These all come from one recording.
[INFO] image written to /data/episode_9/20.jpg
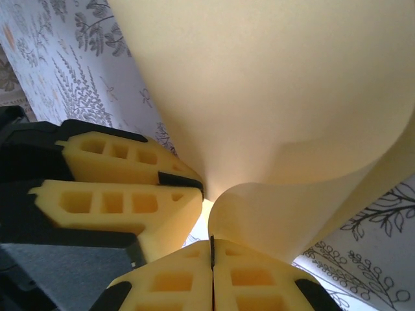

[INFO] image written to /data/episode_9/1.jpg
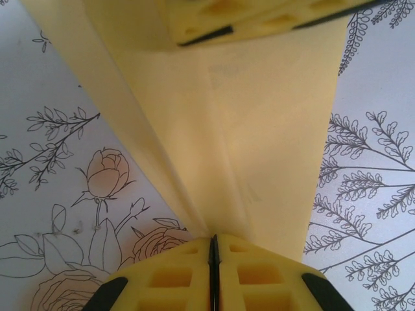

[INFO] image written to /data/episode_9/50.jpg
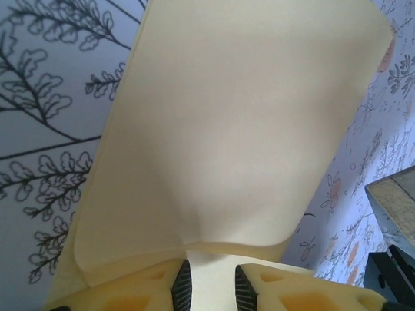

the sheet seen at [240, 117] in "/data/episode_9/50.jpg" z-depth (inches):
3.5
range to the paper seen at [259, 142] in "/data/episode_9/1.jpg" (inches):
3.7
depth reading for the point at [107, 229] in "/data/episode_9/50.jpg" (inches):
2.8
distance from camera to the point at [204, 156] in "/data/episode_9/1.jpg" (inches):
3.7
